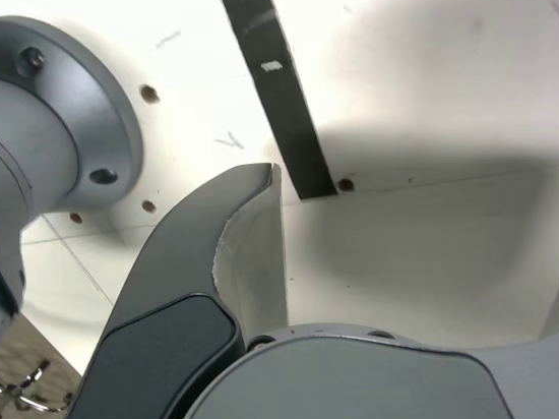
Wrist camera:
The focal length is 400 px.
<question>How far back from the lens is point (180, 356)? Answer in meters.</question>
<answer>0.065m</answer>
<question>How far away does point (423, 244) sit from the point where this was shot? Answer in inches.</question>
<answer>8.0in</answer>
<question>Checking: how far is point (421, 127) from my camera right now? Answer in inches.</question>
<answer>6.6in</answer>
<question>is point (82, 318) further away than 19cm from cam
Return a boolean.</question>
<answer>true</answer>
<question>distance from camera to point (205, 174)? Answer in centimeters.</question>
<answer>20.7cm</answer>
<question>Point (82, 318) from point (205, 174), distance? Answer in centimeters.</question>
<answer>20.0cm</answer>
